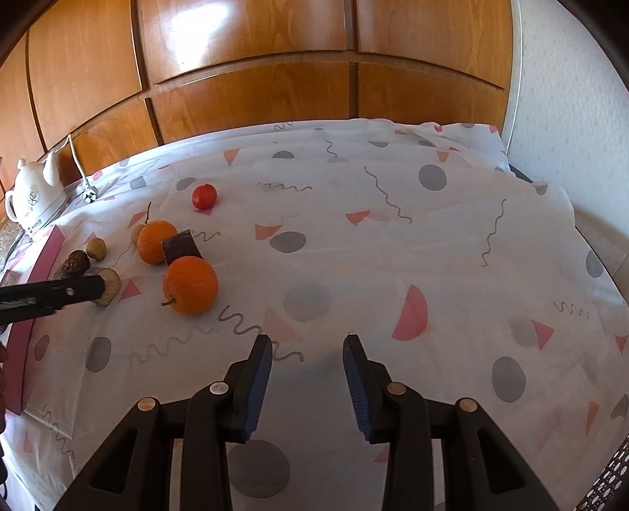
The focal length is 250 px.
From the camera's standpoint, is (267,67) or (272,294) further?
(267,67)

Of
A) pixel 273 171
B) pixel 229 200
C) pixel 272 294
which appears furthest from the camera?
pixel 273 171

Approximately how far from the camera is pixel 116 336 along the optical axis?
0.135 m

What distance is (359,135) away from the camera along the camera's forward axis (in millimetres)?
392

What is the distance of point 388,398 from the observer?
0.066m

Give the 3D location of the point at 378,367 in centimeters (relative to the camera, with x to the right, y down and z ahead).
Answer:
(2.5, 4.2, 8.4)

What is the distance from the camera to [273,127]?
40.3cm

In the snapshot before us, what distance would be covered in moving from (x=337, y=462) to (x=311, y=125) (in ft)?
1.518

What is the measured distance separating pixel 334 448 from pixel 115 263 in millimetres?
256

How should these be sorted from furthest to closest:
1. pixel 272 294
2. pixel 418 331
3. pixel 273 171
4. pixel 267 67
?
pixel 267 67, pixel 273 171, pixel 272 294, pixel 418 331

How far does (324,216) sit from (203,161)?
0.692ft

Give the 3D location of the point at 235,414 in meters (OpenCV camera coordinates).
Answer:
(-0.024, 0.048, 0.061)

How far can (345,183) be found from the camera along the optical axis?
263 millimetres

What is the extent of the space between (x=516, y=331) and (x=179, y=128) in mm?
574

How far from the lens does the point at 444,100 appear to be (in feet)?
1.264

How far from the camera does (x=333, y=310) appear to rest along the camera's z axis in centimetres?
15.2

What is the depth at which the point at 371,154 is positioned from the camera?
0.301 metres

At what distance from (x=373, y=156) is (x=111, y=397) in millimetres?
364

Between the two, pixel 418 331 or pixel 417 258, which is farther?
pixel 417 258

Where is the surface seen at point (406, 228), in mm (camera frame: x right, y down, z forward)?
(80, -24, 205)

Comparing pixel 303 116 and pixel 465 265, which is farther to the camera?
pixel 303 116

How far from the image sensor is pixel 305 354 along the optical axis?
0.428 ft

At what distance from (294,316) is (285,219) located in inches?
4.20
